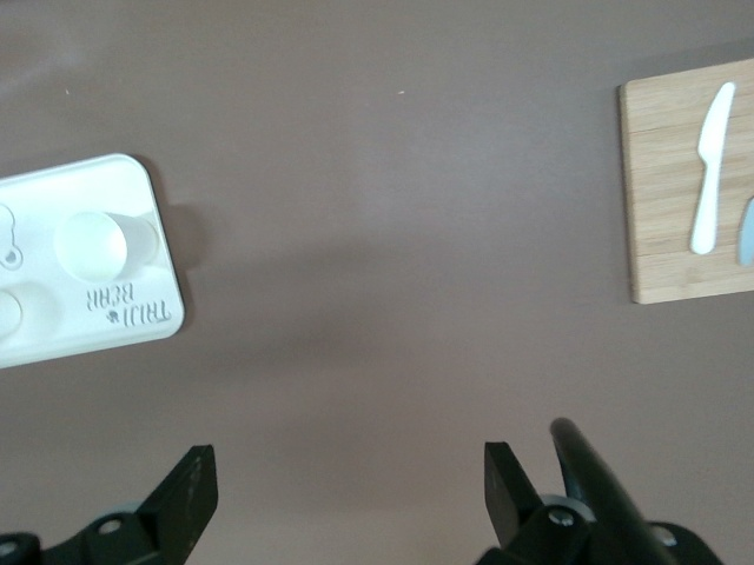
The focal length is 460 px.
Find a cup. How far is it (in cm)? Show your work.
Location: (101, 245)
Opposite edges: (106, 212), (106, 281)
Size in pixels = 281 − 212 = 69 px
Real size ≈ 7.3 cm
Distance = focal length × real size / size in pixels = 460 × 7.3 / 69 = 48.7 cm
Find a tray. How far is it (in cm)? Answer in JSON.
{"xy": [70, 187], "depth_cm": 53.1}
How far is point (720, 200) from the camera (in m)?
0.483
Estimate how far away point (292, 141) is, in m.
0.511
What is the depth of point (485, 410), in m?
0.552
